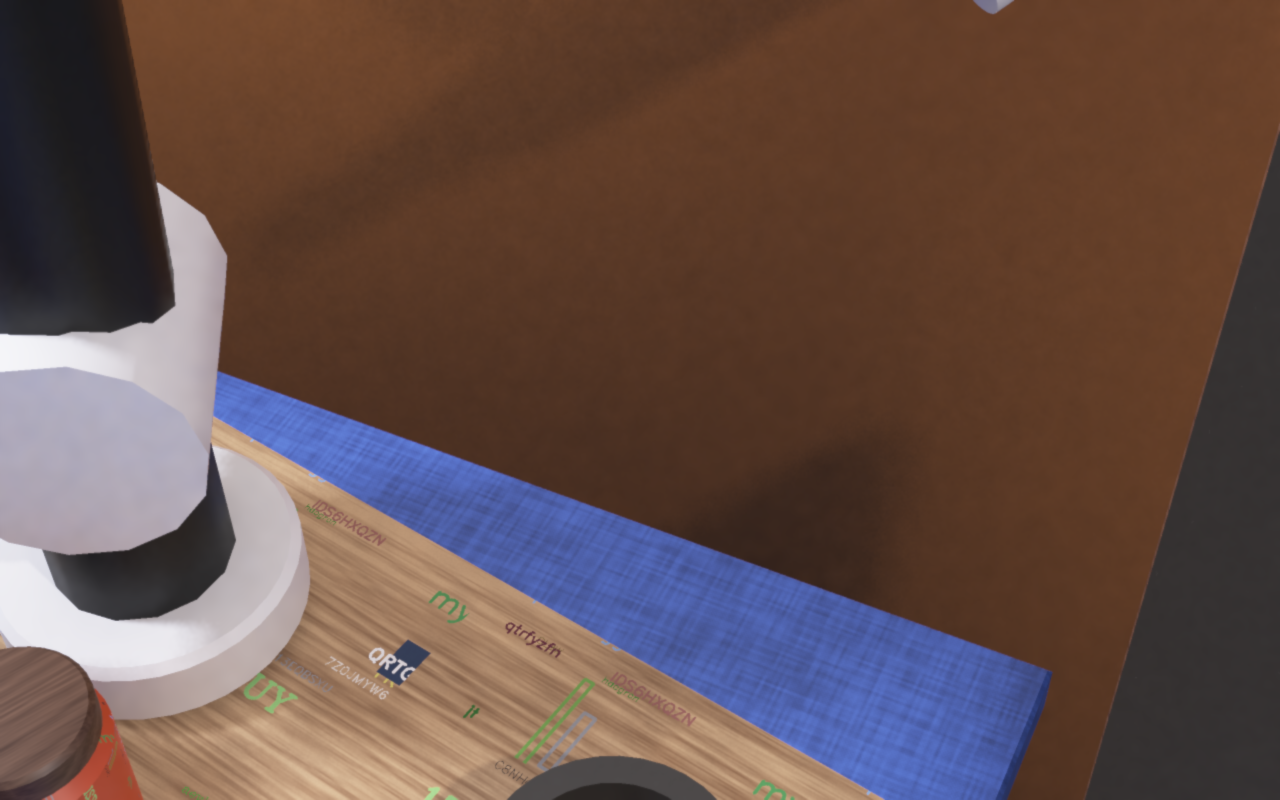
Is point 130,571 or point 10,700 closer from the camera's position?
point 10,700

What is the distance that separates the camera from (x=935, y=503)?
4.009ft

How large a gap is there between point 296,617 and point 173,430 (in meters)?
0.158

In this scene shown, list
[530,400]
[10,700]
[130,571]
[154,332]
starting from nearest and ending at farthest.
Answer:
[10,700] → [154,332] → [130,571] → [530,400]

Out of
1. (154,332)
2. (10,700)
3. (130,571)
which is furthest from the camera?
(130,571)

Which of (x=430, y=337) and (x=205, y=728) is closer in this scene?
(x=205, y=728)

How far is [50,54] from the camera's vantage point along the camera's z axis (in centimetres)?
58.8

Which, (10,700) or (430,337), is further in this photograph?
(430,337)

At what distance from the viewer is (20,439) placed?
67.6 cm

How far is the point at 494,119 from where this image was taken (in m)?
1.167

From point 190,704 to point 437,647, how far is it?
106mm

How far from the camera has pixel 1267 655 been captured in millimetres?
1615

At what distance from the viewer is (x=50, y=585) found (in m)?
0.793

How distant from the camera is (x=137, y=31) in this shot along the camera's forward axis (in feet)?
4.143

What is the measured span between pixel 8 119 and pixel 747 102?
545mm

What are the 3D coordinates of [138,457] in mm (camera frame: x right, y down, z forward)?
(-183, 21, 688)

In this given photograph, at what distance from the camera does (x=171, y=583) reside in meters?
0.773

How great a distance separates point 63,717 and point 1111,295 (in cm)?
63.3

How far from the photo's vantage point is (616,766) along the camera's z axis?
713 millimetres

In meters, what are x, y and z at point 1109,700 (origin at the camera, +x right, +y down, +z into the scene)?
(0.318, 0.204, 1.276)

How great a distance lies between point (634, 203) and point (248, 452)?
14.02 inches

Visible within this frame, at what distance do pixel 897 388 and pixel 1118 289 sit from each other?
174mm

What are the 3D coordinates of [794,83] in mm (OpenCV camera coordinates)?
(86, -176, 1043)
